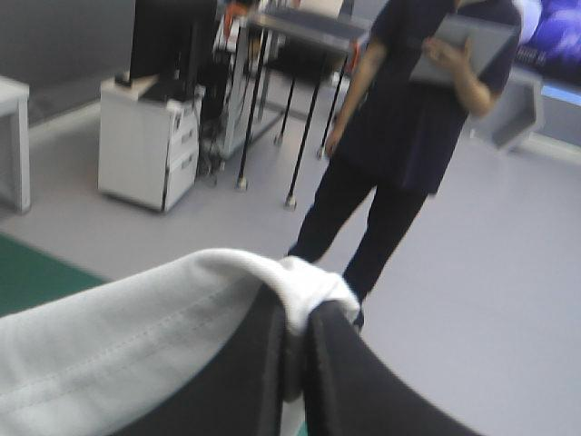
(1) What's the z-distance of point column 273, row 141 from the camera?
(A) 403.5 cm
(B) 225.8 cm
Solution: (A)
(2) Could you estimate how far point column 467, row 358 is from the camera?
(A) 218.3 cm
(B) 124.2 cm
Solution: (A)
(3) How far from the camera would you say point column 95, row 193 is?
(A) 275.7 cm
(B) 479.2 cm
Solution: (A)
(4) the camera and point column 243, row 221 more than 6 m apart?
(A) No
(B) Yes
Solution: (A)
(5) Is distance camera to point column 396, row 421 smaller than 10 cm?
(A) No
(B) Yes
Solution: (B)
